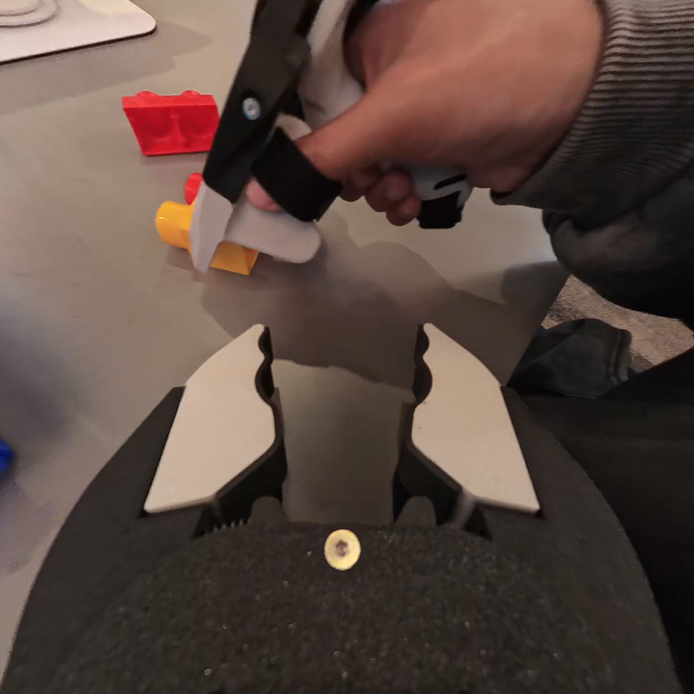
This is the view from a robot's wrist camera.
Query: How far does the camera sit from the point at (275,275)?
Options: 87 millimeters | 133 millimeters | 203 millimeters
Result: 203 millimeters
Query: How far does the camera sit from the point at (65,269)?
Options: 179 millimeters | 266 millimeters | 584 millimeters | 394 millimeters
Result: 179 millimeters
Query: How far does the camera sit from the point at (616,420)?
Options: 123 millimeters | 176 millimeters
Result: 176 millimeters
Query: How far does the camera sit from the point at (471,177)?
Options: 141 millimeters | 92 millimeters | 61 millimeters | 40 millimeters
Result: 141 millimeters
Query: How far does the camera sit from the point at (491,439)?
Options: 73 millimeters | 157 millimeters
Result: 73 millimeters
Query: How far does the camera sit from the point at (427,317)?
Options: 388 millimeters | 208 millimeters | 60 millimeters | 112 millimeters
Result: 208 millimeters
